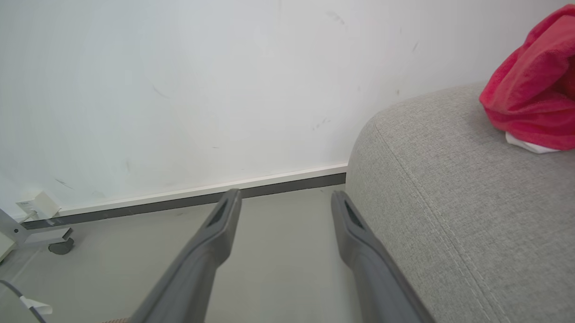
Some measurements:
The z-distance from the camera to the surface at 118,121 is 0.603 meters.
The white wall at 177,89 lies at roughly 0.556 meters from the camera.
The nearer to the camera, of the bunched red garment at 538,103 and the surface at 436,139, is the bunched red garment at 538,103.
